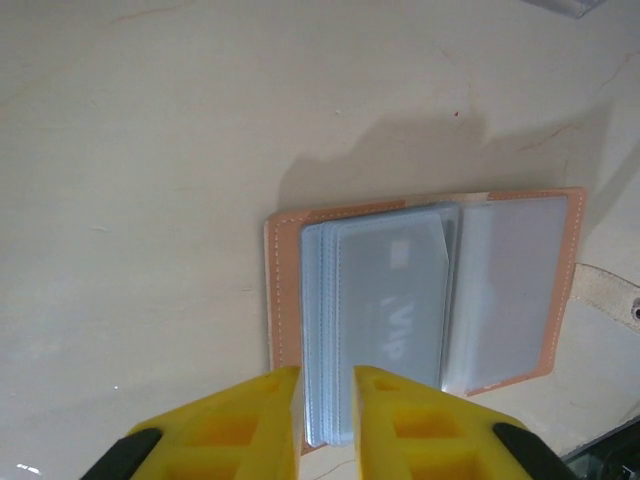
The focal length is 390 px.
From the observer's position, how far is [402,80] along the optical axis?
0.145m

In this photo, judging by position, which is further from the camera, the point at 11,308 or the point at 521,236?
the point at 521,236

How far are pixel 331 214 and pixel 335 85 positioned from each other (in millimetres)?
45

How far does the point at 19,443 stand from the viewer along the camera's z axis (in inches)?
4.73

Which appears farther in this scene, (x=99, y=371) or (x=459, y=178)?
(x=459, y=178)

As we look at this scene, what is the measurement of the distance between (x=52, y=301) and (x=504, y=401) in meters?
0.235

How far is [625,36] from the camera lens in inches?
7.62

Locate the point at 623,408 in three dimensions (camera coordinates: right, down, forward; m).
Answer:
(0.241, 0.135, 0.310)

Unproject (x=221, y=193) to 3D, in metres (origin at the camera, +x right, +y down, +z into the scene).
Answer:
(-0.032, -0.015, 0.127)

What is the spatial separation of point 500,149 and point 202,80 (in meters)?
0.131

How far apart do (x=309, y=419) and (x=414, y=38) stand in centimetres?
15.1

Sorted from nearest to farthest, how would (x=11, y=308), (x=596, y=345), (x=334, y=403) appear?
1. (x=11, y=308)
2. (x=334, y=403)
3. (x=596, y=345)

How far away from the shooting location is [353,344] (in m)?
0.151

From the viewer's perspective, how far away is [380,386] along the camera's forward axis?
79 mm

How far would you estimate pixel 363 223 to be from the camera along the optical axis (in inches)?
5.50

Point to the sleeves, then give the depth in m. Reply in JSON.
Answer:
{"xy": [385, 300], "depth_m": 0.152}

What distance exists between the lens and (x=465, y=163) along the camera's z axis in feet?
0.555

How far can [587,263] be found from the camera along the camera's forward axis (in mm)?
232
